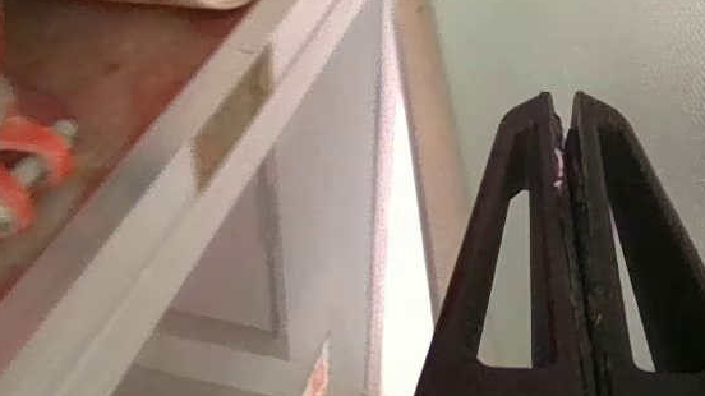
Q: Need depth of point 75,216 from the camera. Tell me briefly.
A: The depth of point 75,216 is 42.2 cm.
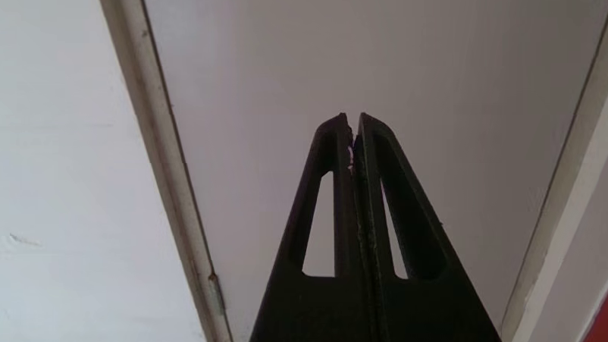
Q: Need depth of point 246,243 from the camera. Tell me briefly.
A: The depth of point 246,243 is 77.5 cm.
